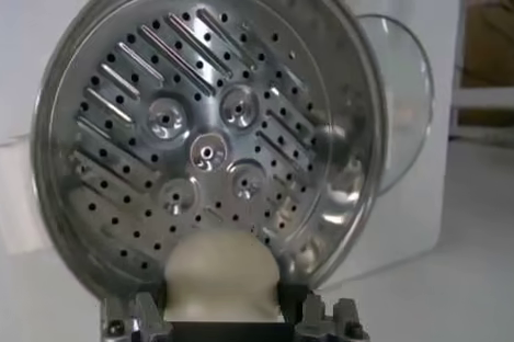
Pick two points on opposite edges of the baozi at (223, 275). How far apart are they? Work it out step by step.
Real size ≈ 7.4 cm
Endpoints: (164, 275), (278, 275)
Size in pixels = 278 − 164 = 114 px
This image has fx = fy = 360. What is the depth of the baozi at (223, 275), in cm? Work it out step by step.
Distance = focal length × real size / size in pixels = 360 × 7.4 / 114 = 23.4 cm
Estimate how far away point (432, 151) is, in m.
0.64
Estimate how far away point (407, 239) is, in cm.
68.0
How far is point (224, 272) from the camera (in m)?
0.23
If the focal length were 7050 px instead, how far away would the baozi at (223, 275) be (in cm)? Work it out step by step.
Distance = focal length × real size / size in pixels = 7050 × 7.4 / 114 = 457.6 cm
